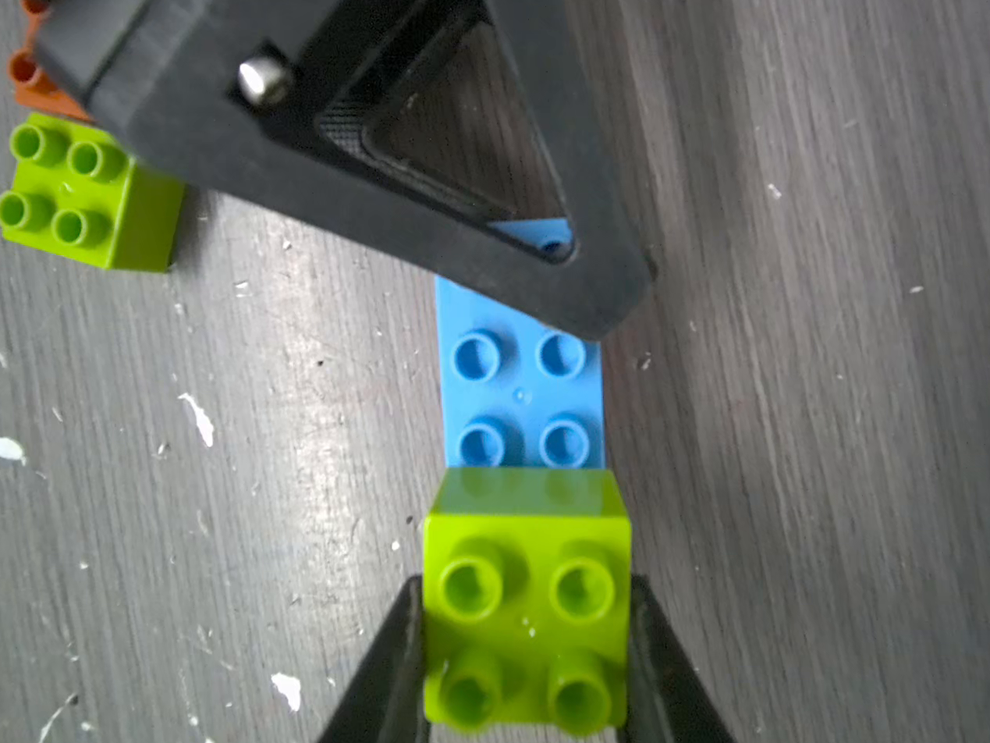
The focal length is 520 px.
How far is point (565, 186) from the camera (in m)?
0.084
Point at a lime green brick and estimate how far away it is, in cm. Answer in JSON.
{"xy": [527, 609], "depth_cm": 8.0}
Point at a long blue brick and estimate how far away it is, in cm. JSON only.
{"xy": [519, 389], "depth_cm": 10.4}
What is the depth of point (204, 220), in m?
0.151
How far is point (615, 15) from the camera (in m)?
0.141
